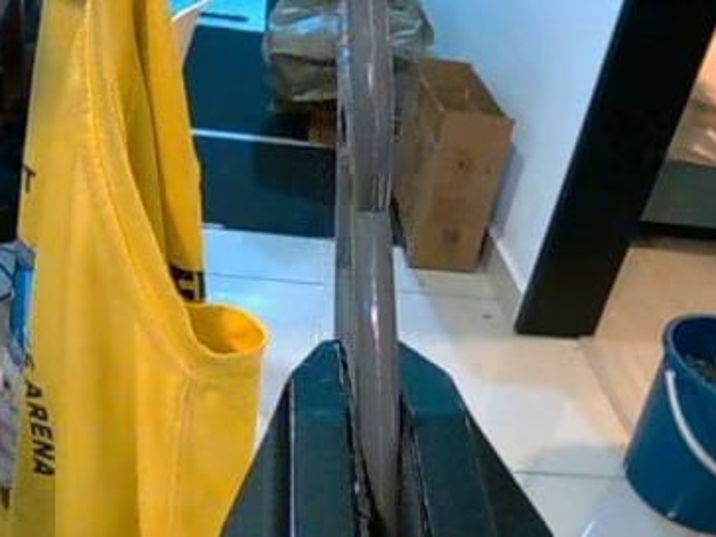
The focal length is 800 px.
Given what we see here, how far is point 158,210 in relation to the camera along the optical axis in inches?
10.65

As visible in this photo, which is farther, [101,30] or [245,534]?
[101,30]

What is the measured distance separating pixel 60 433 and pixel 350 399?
0.772ft

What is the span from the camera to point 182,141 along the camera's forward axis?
26.8 cm

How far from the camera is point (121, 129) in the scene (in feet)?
0.793

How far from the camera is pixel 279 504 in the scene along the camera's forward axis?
75mm

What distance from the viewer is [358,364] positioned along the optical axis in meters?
0.088

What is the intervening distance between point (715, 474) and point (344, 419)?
136.1cm

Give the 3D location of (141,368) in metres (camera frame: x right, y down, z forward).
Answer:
(-0.073, 0.033, 0.262)

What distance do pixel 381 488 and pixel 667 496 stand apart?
1.400 m

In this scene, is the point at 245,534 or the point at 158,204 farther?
the point at 158,204

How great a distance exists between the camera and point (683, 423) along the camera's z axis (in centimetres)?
129.1

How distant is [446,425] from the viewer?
3.23 inches

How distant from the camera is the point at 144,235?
247 mm

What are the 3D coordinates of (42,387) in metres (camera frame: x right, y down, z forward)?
(-0.120, 0.046, 0.295)

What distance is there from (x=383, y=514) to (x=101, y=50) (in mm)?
196

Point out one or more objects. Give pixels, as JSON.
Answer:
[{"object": "bar", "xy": [363, 188]}]
